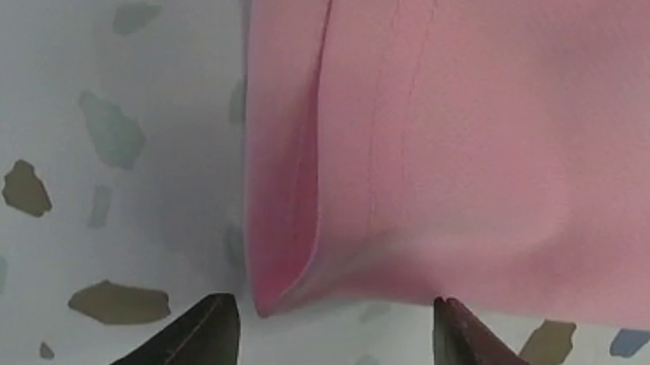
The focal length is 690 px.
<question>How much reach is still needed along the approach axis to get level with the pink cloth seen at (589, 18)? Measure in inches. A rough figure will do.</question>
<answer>1 in</answer>
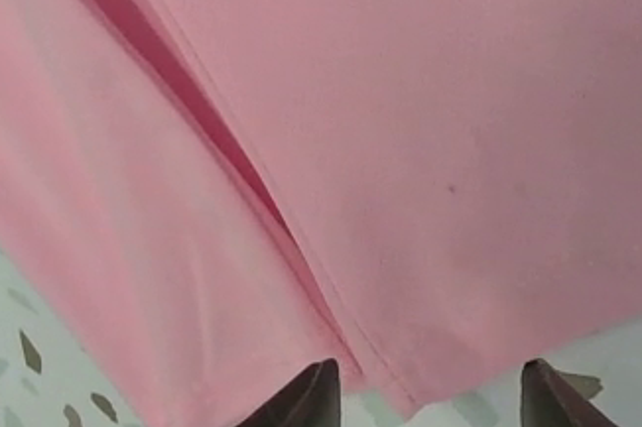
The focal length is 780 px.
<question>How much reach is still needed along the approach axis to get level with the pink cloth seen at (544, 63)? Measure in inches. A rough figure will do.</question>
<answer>2 in</answer>
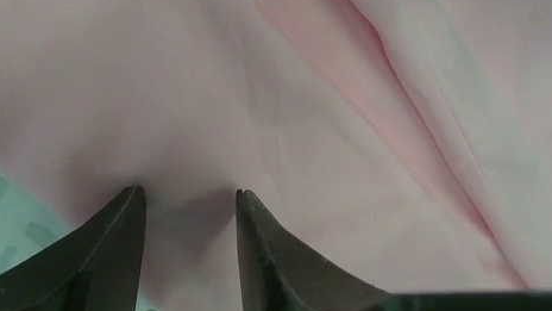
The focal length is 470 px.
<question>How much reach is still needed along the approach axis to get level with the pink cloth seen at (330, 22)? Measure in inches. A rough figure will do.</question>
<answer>2 in</answer>
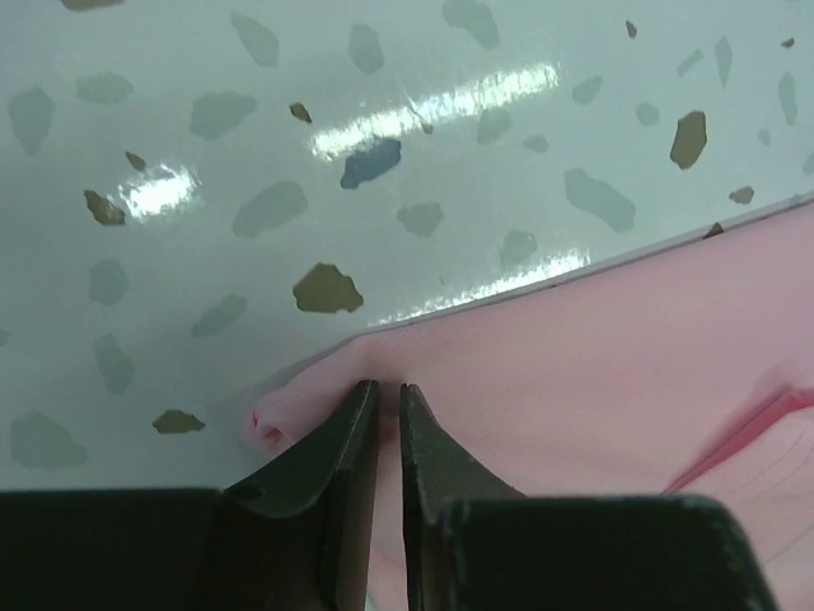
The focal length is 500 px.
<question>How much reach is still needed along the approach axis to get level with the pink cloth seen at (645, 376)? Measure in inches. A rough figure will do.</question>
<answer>1 in</answer>
